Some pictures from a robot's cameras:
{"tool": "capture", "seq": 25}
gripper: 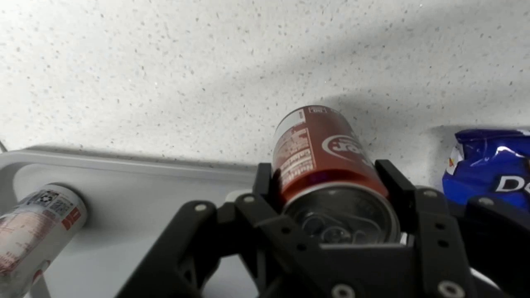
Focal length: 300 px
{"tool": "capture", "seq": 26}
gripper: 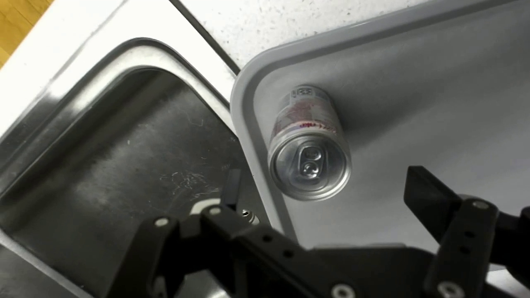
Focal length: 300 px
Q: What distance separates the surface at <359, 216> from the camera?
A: About 0.345 meters.
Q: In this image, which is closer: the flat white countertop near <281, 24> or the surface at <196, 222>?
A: The surface at <196, 222>.
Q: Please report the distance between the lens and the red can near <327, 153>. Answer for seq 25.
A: About 0.142 meters.
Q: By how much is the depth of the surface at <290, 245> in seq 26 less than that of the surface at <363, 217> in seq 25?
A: 0.046 meters.
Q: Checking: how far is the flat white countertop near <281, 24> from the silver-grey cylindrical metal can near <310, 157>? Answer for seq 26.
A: About 0.135 meters.
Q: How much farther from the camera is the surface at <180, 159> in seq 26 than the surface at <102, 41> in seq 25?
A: 0.244 meters.
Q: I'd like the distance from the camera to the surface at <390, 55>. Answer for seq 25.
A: About 0.243 meters.
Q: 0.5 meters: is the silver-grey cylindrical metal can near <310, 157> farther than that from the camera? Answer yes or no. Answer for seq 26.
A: No.
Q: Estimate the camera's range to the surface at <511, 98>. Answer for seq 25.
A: About 0.255 meters.
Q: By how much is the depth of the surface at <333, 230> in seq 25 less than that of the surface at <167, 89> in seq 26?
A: 0.281 meters.
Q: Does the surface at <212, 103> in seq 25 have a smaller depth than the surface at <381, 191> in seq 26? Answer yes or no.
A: Yes.
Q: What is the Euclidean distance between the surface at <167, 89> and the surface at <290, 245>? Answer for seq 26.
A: About 0.375 meters.
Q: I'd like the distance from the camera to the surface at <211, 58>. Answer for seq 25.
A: About 0.248 meters.
